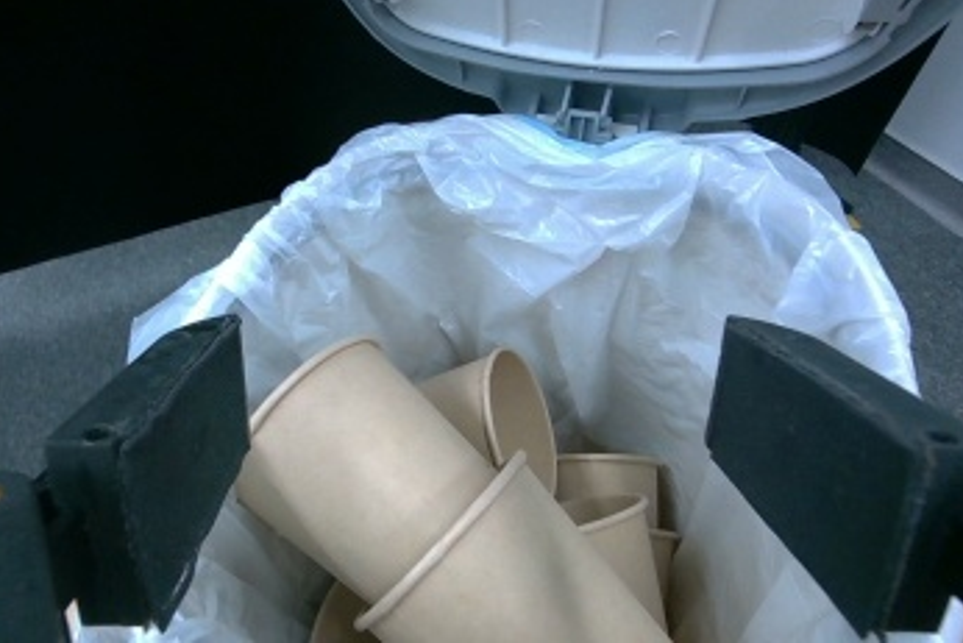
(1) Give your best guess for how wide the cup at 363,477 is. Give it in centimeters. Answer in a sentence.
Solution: A grasp on the cup at 363,477 requires a jaw opening of about 6.2 cm.
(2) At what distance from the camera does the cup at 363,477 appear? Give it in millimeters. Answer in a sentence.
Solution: In camera coordinates, the cup at 363,477 has a depth of 172 mm.
